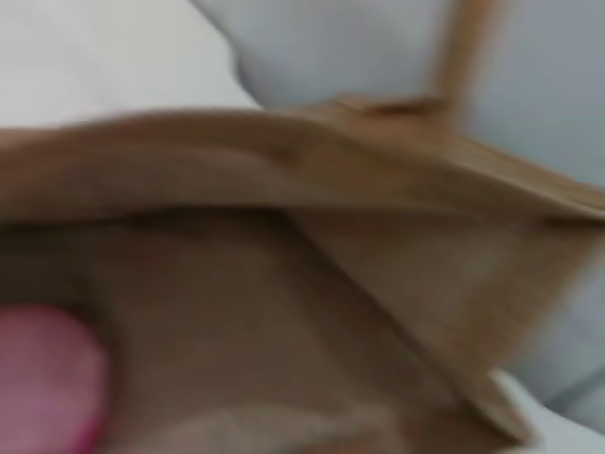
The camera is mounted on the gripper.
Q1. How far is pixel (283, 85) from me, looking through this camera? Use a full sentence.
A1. Pixel (283, 85) appears at a camera distance of 47.9 cm.

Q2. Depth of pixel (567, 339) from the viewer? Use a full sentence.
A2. The z-distance from the camera to pixel (567, 339) is 34.7 cm.

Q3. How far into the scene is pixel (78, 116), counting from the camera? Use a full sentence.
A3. Measured from the camera, pixel (78, 116) is 39.8 cm away.

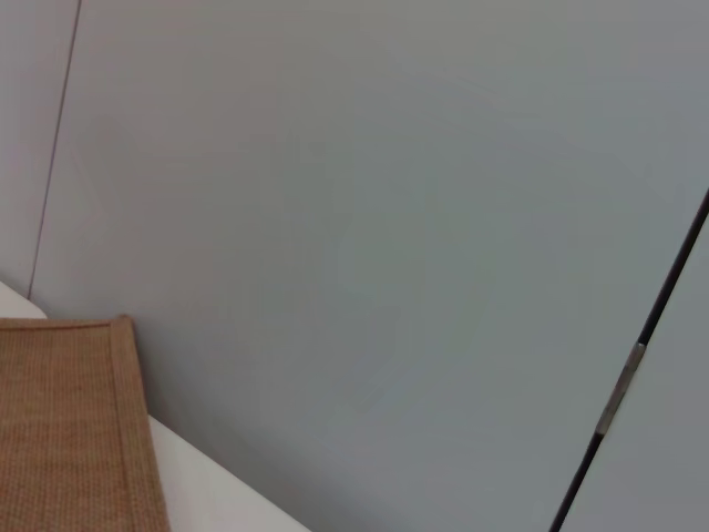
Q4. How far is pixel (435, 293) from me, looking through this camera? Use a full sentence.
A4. Pixel (435, 293) appears at a camera distance of 34.0 cm.

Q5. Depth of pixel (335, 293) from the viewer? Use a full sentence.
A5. The z-distance from the camera to pixel (335, 293) is 37.5 cm.

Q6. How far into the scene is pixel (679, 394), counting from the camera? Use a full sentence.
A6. Measured from the camera, pixel (679, 394) is 28.5 cm away.

